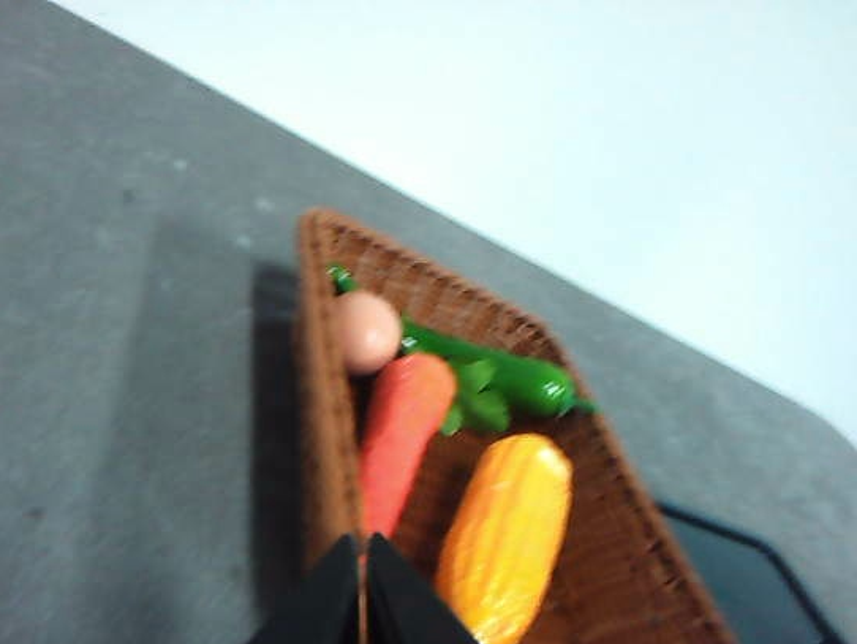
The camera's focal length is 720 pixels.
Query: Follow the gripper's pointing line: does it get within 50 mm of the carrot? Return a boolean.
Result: false
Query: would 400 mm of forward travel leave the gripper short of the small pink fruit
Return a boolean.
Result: false
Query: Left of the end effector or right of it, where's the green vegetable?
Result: Pretty sure it's right.
